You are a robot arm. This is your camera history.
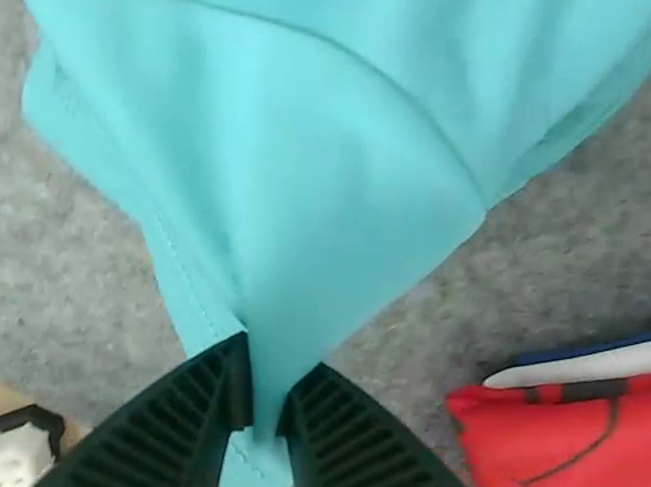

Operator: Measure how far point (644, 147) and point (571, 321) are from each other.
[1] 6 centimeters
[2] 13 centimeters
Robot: [1] 6 centimeters
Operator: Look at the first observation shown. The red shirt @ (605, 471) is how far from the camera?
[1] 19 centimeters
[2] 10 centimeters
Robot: [1] 19 centimeters
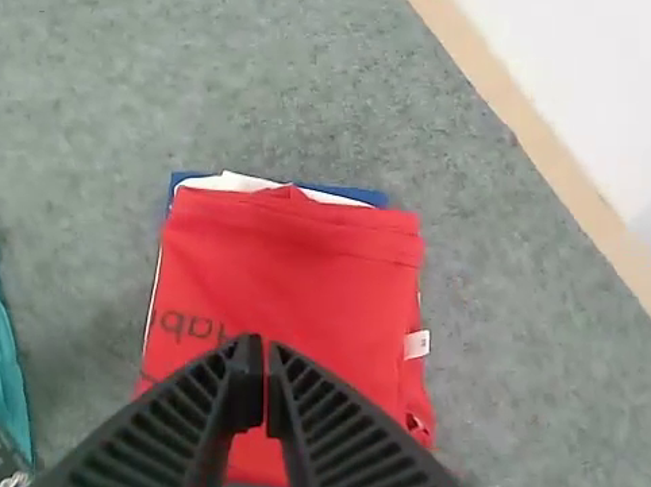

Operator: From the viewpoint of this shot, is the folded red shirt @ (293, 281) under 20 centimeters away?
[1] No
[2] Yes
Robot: [1] No
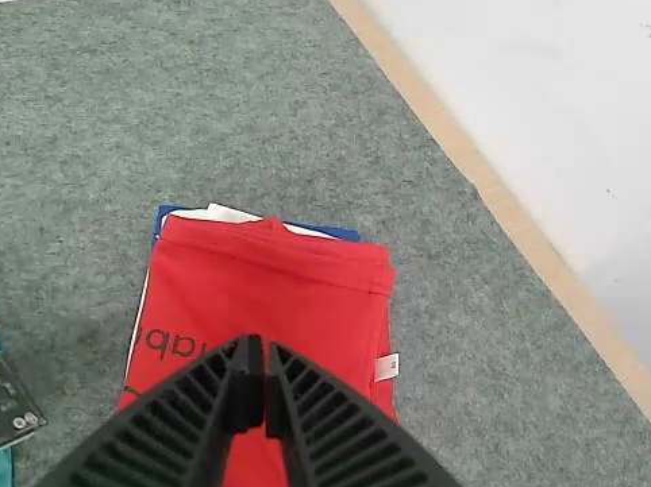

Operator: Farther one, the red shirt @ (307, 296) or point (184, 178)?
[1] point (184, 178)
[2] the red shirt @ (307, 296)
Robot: [1] point (184, 178)
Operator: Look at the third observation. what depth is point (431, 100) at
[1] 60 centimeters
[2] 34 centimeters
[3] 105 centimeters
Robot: [1] 60 centimeters
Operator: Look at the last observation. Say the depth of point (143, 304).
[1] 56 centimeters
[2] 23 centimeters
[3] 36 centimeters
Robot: [3] 36 centimeters
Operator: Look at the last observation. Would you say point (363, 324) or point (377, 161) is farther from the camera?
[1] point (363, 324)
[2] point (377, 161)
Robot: [2] point (377, 161)
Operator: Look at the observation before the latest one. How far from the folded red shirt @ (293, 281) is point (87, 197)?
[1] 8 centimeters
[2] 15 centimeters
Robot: [2] 15 centimeters
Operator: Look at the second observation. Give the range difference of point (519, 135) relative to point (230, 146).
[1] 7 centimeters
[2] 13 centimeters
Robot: [1] 7 centimeters
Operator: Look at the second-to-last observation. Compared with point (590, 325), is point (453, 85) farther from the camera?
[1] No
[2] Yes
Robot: [2] Yes
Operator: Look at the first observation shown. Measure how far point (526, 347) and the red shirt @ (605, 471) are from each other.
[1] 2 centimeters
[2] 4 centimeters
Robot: [2] 4 centimeters
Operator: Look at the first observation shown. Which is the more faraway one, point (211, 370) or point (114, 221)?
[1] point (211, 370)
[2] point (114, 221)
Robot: [2] point (114, 221)
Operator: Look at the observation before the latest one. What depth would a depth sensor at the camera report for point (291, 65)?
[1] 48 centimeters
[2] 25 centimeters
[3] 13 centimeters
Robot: [1] 48 centimeters
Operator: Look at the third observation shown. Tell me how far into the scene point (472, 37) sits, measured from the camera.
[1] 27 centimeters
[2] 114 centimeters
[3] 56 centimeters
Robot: [3] 56 centimeters
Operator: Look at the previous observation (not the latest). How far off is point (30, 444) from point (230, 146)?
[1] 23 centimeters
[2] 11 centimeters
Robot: [1] 23 centimeters
